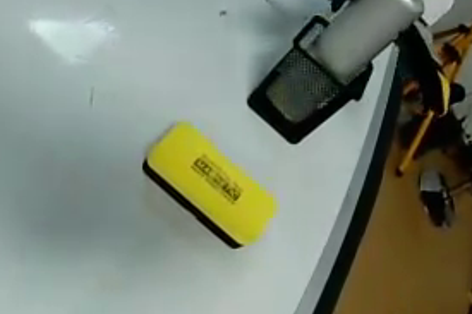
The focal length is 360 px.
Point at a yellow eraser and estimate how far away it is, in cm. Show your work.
Pixel: (234, 206)
Edge pixels: (159, 141), (261, 231)
Apparent size = √((261 - 159)² + (231 - 141)²) = 136 px
Actual size ≈ 11.0 cm
Depth = focal length × actual size / apparent size = 360 × 11.0 / 136 = 29.1 cm
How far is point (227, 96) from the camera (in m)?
0.366
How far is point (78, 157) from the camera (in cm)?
28.1
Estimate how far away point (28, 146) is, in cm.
26.8
